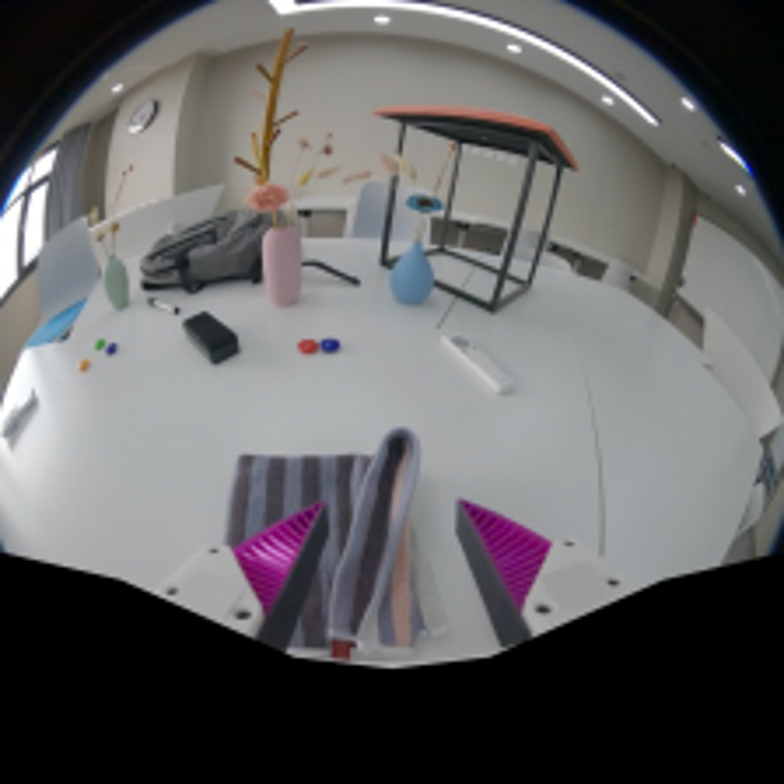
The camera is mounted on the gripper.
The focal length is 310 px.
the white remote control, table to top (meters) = 0.015
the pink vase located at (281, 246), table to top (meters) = 0.148
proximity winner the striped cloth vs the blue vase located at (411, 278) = striped cloth
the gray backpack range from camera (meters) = 0.568
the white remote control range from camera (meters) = 0.490
